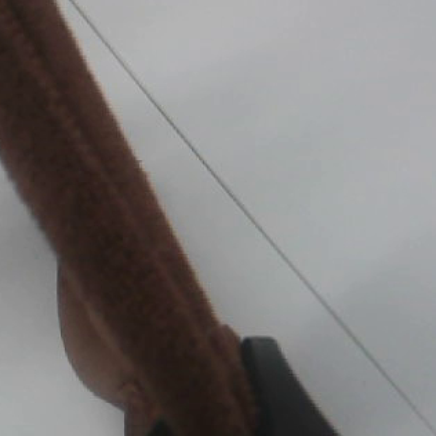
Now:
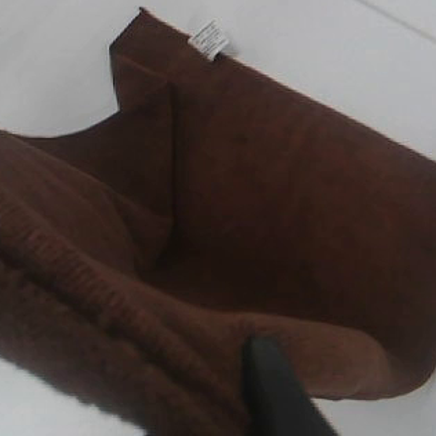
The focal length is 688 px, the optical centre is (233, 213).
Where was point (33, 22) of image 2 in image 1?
out of view
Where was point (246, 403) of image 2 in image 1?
on the gripper
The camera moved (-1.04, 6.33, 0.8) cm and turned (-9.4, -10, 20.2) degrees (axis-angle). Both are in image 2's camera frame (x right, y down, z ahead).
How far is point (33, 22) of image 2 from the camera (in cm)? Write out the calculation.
Same point in image 1: out of view, so can't triangulate
Depth ≈ 58.1 cm
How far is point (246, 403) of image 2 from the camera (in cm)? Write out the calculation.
Same point in image 1: it moves with the camera, so can't triangulate
Depth ≈ 9.6 cm
